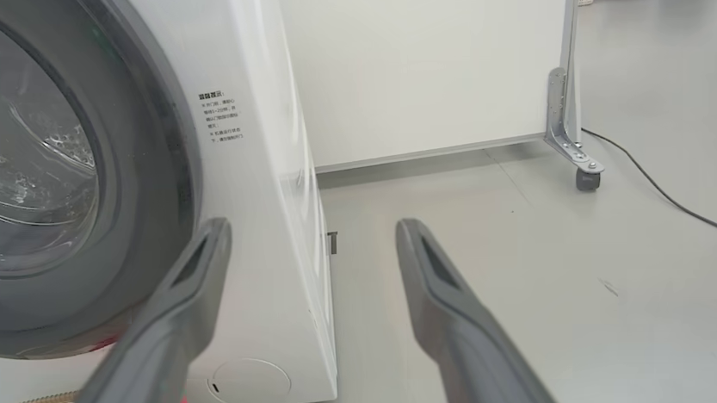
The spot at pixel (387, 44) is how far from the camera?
0.861 meters
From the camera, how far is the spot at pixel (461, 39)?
0.871 meters
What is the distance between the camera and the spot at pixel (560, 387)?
0.560 meters
